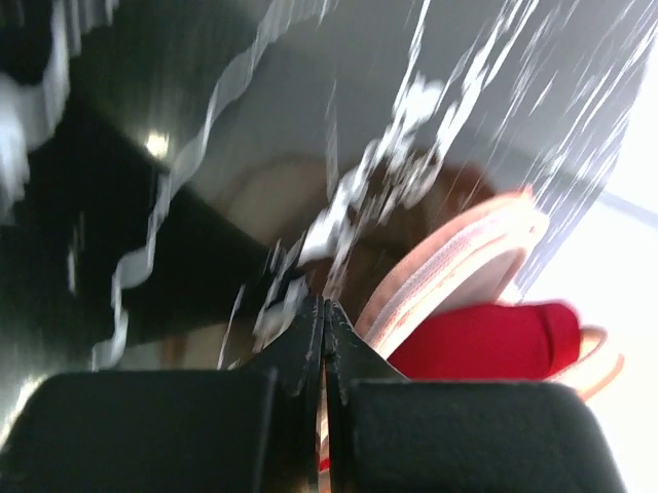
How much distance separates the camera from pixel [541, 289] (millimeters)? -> The camera is 706mm from pixel [541, 289].
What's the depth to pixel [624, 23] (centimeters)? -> Close to 23.5cm.
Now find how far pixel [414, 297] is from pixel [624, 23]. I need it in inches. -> Around 8.6in.
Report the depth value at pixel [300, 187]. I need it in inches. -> 4.3in or so.
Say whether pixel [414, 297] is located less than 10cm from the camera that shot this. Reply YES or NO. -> NO
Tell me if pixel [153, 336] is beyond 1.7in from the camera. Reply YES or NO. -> YES
